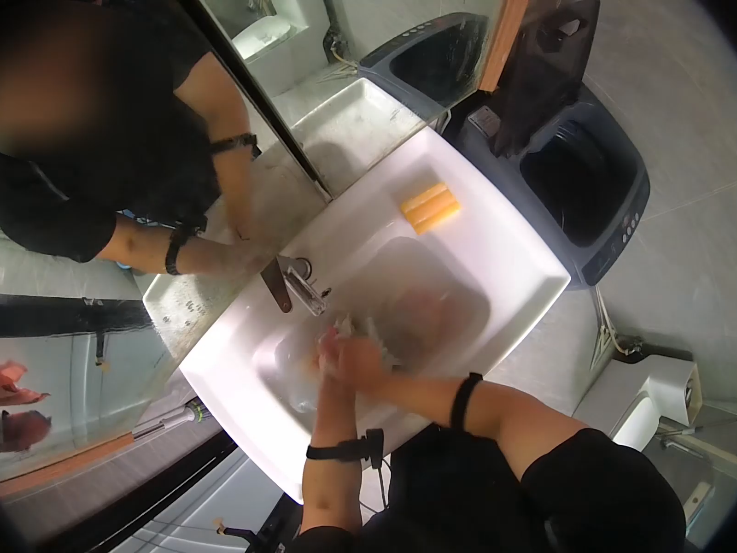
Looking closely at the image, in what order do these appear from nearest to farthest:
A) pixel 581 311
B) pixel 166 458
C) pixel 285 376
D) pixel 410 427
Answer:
pixel 410 427 → pixel 285 376 → pixel 166 458 → pixel 581 311

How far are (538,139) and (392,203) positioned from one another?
37.3 centimetres

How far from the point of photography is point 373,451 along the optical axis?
40.0cm

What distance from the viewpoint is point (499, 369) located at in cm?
125.3

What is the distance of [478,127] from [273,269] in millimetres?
483

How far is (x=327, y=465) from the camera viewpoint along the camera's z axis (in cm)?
35.7

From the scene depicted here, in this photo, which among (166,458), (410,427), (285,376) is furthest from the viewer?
(166,458)

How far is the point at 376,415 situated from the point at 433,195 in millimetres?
483

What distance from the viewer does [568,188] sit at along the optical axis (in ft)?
2.517

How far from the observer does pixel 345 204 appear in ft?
1.852

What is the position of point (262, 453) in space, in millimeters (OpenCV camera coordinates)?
(-252, 422, 542)

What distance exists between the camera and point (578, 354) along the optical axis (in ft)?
3.971

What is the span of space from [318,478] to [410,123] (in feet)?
2.255

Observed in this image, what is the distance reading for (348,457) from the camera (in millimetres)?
377

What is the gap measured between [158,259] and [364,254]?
41.6cm

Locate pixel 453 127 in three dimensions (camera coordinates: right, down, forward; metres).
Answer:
(0.181, -0.315, 0.521)

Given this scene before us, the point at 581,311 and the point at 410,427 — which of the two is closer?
the point at 410,427

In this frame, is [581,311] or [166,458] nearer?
[166,458]

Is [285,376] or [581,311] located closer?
[285,376]

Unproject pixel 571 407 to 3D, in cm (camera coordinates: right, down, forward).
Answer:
(112.5, 72.5, 113.9)

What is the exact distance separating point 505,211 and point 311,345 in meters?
0.512

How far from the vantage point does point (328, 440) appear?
0.393m

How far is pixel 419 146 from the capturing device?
548mm
